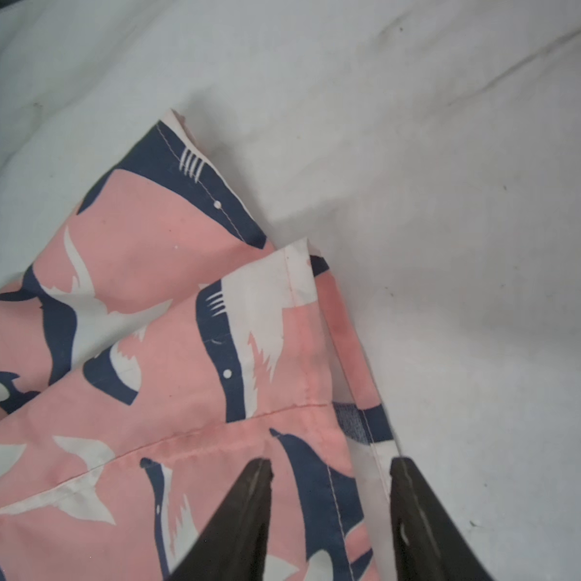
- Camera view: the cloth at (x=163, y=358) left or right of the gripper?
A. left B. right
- A. left
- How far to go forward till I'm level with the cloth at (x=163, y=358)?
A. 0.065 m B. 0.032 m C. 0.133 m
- A. 0.065 m
